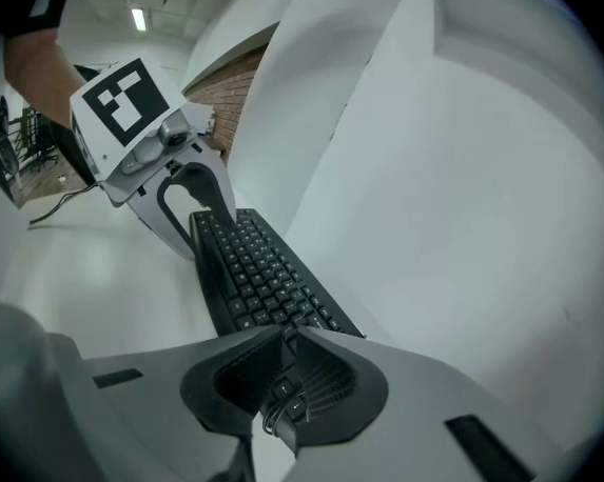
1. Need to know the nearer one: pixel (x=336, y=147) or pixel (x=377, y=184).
Pixel (x=377, y=184).
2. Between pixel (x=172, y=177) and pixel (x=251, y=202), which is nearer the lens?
Pixel (x=172, y=177), by the look of it.
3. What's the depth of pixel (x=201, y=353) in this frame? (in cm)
Estimated at 5.9 cm.
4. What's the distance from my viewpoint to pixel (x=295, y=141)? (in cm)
Roughly 28.0 cm.
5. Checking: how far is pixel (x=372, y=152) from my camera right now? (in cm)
It's roughly 19.4 cm from the lens.
